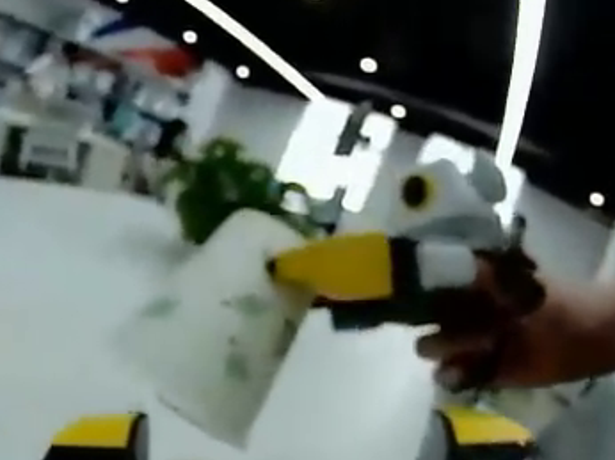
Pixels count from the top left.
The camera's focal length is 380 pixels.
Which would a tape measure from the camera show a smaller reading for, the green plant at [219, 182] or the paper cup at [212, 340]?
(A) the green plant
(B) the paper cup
(B)

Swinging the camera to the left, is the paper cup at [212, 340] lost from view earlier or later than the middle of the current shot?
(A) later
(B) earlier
(A)

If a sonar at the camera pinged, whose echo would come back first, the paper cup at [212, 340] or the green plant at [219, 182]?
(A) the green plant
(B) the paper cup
(B)

